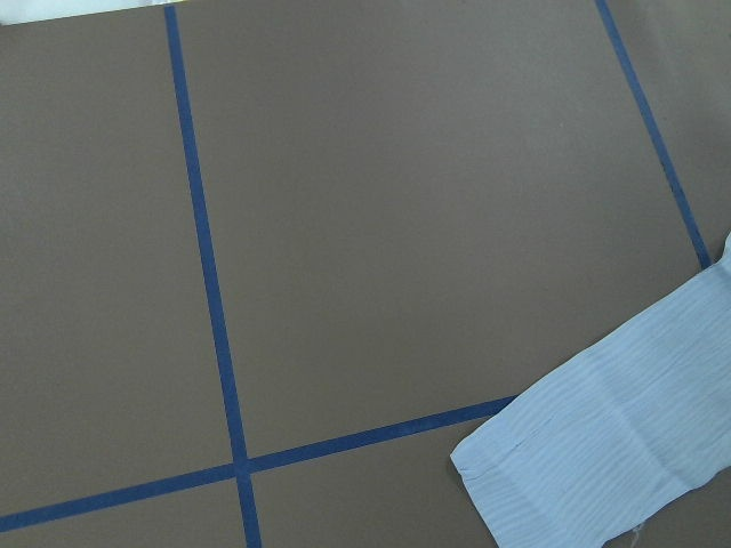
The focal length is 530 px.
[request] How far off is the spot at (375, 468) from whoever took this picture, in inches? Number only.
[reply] 15.0
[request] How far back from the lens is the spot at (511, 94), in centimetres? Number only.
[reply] 47.2
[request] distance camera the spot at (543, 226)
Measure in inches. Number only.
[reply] 17.4
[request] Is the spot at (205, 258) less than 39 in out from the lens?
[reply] Yes
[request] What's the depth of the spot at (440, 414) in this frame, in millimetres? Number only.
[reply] 396
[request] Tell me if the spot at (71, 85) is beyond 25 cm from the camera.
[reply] Yes
